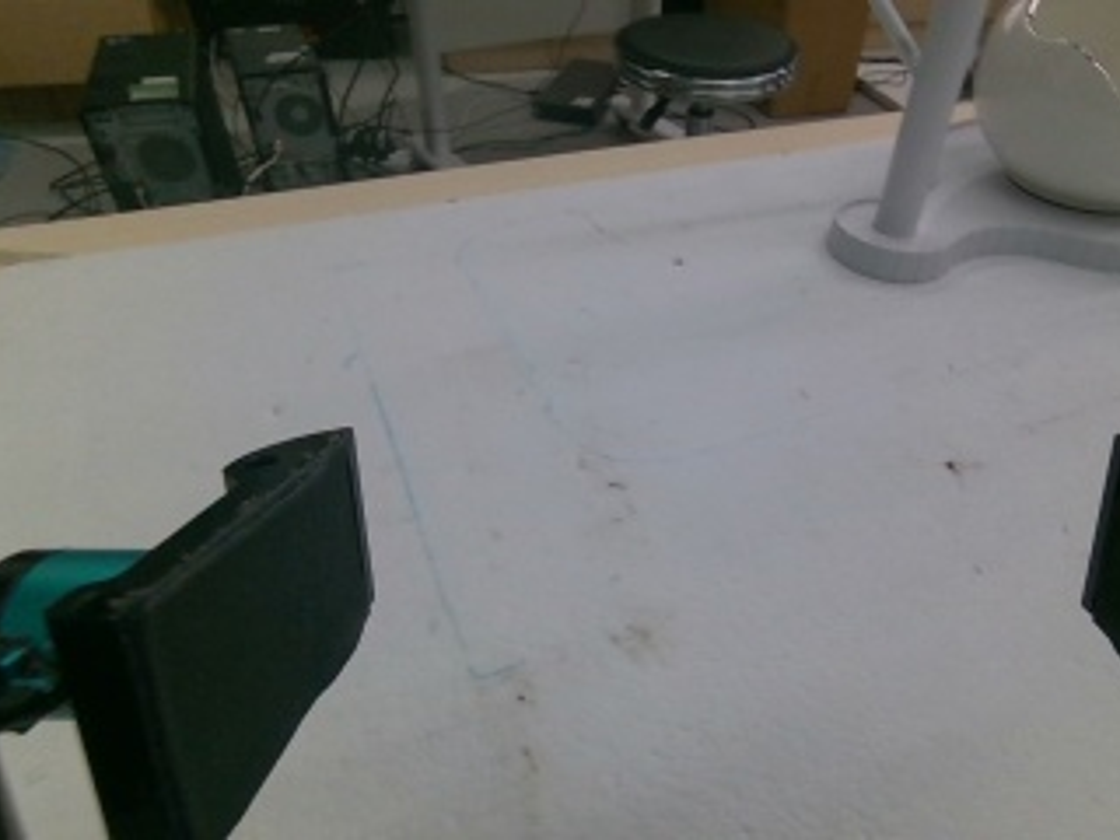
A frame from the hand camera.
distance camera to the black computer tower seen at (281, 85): 1.39 m
